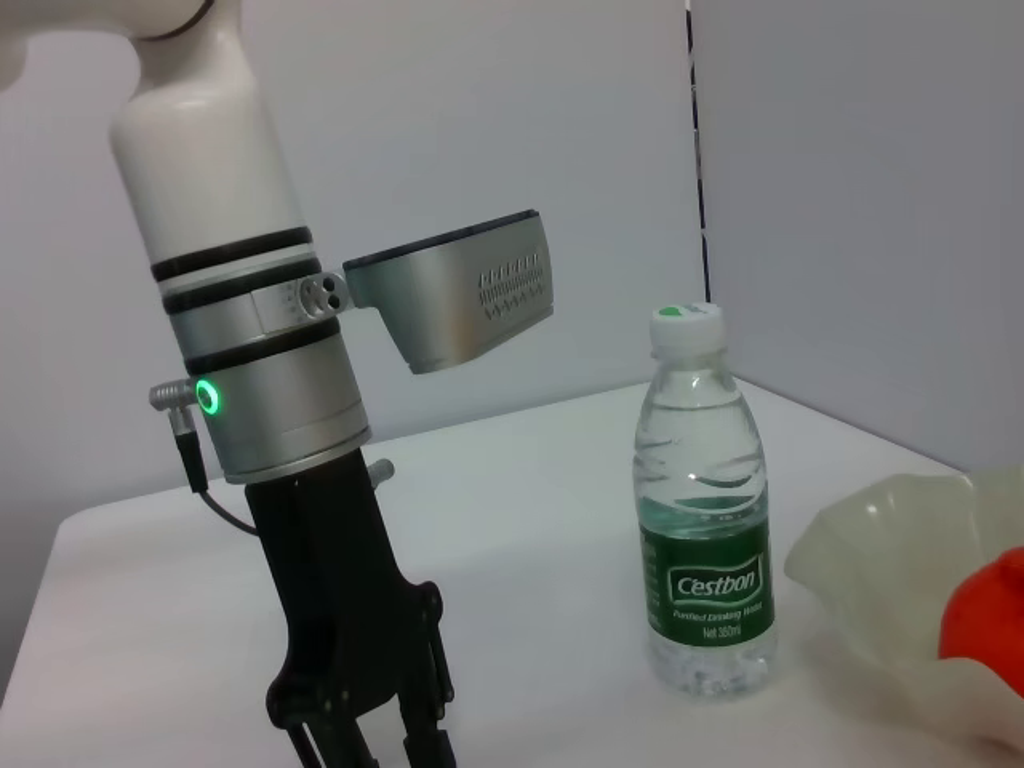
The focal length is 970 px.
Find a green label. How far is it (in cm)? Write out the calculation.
Location: (711, 586)
Opposite edges: (647, 589), (770, 581)
Span in pixels = sqrt((770 - 647)^2 + (589 - 581)^2) = 123 px
True span: about 5.5 cm
Depth = focal length * true span / span in pixels = 970 * 5.5 / 123 = 43.4 cm
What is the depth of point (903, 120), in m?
0.641
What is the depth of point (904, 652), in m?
0.459
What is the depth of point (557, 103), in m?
0.853
